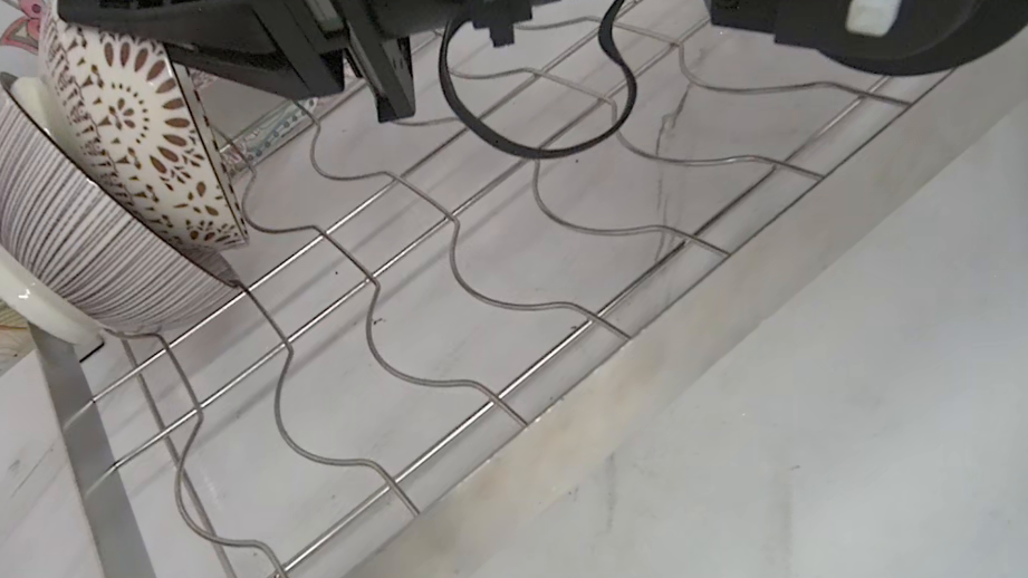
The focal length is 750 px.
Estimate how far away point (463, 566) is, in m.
0.18
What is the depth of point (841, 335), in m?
0.24
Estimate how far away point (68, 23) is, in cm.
24.1
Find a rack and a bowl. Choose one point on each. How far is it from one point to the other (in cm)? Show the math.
Rack: at (526, 460), depth ≈ 17.6 cm
Bowl: at (135, 138), depth ≈ 25.1 cm
Offset in the image plane ≈ 15.1 cm
Depth offset = 25.1 - 17.6 = 7.5 cm
Distance = √(offset in the image plane² + depth offset²) = √(15.1² + 7.5²) = 16.9 cm
